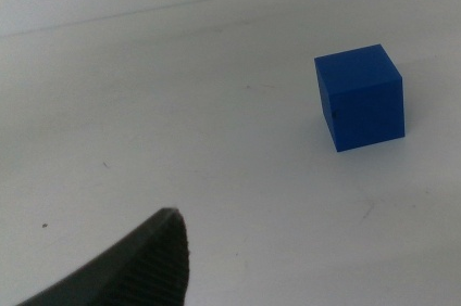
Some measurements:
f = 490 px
### How much space is there between your fingertips and the blue cube?
(A) 10.4 centimeters
(B) 21.7 centimeters
(B)

